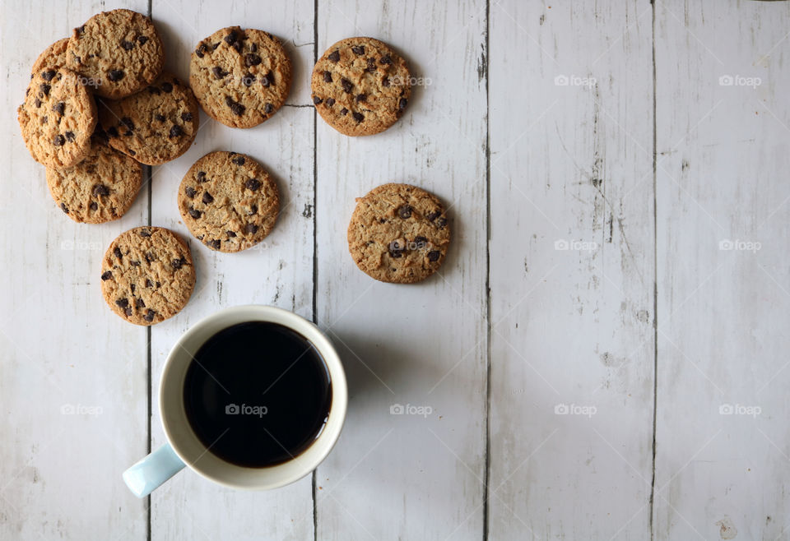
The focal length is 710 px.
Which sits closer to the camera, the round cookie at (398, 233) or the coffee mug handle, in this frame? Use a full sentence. Checking the round cookie at (398, 233) against the coffee mug handle, the one with less depth is the coffee mug handle.
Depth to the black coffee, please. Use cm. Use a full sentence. The camera sees the black coffee at a depth of 34.9 cm.
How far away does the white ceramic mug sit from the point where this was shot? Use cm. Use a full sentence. The estimated depth of the white ceramic mug from the camera is 34.0 cm.
